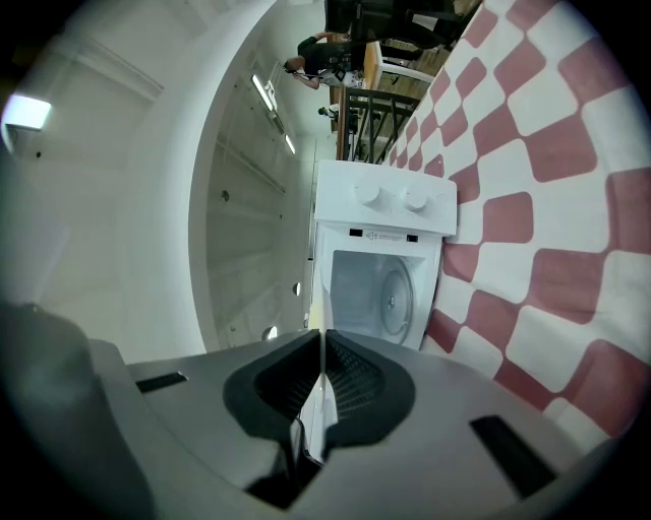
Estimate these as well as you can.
pixel (216, 186) range from camera = 2.5 m
camera depth of the turntable at pixel (395, 301) = 0.4 m
pixel (184, 259) depth from viewpoint = 1.0 m
depth reading for pixel (251, 200) = 3.8 m
line length the turntable at pixel (395, 301) to pixel (286, 258) = 5.6 m
pixel (351, 235) observed depth = 0.3 m
depth to pixel (433, 310) = 0.3 m
